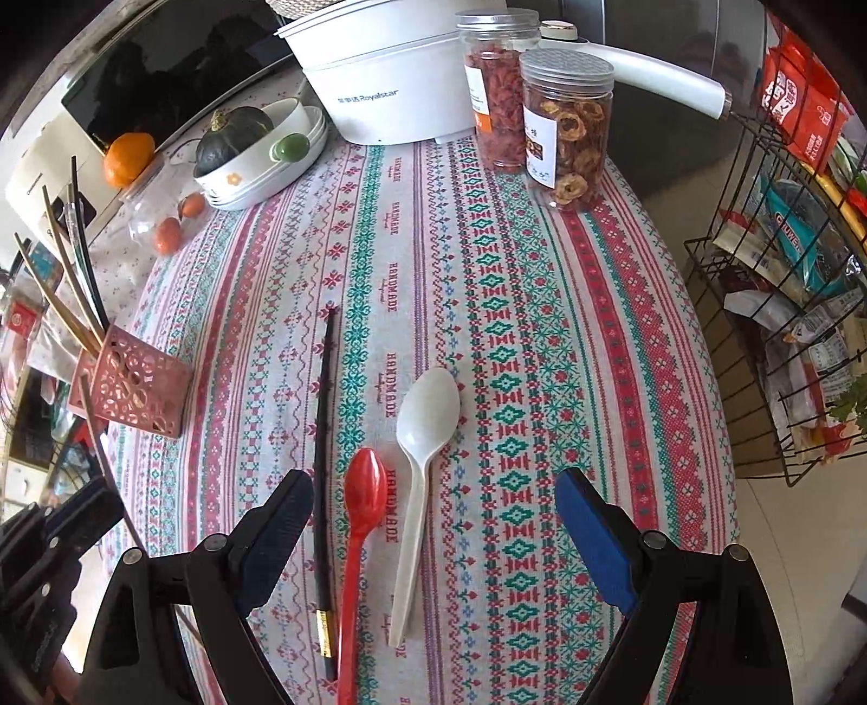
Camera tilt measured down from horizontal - 62 degrees
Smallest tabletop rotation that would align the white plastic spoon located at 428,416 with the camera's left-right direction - 77 degrees
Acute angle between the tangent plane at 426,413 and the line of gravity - 78 degrees
